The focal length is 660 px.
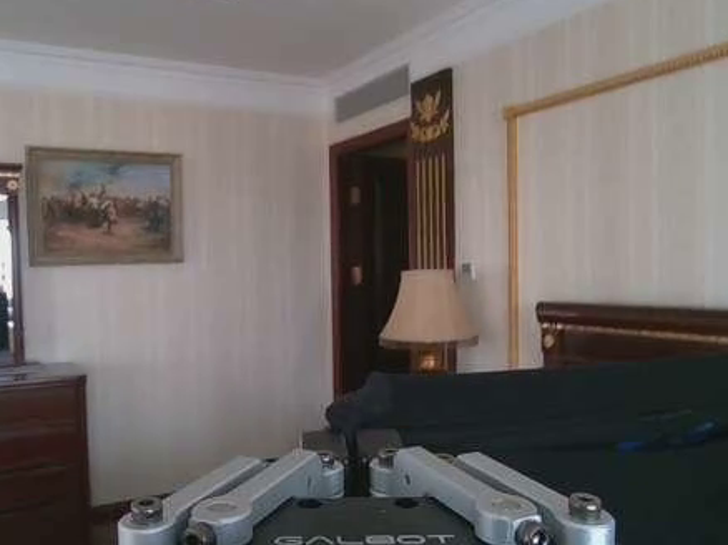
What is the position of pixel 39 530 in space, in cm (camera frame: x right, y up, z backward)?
(-141.6, -112.8, -270.3)

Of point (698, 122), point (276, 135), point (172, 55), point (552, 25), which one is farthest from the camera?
point (276, 135)

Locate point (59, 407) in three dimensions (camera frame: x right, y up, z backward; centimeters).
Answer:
(-134.6, -59.9, -276.8)

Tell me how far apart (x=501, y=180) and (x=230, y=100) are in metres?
1.714

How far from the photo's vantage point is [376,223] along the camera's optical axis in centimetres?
399.4

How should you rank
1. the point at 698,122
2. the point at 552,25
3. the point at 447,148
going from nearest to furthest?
the point at 698,122
the point at 552,25
the point at 447,148

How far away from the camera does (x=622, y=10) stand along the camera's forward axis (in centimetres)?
233.2

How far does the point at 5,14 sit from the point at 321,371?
251.3 cm

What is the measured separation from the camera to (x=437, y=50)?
3.136m

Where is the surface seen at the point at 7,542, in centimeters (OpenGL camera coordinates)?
(-152.1, -115.5, -263.2)

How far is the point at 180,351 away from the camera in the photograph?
139.49 inches

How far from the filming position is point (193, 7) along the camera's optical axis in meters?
2.784

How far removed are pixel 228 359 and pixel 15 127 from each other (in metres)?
1.648

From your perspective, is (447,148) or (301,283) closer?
(447,148)

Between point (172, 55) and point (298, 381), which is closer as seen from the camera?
point (172, 55)

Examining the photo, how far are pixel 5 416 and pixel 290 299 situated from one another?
5.643 ft

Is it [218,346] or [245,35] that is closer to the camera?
[245,35]

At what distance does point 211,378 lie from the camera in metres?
3.638

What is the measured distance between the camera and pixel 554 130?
8.462 ft

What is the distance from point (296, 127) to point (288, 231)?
63.1 centimetres

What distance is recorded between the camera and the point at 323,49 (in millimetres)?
3442

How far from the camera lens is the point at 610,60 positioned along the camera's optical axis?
7.794 ft

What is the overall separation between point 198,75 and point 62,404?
191.8 centimetres
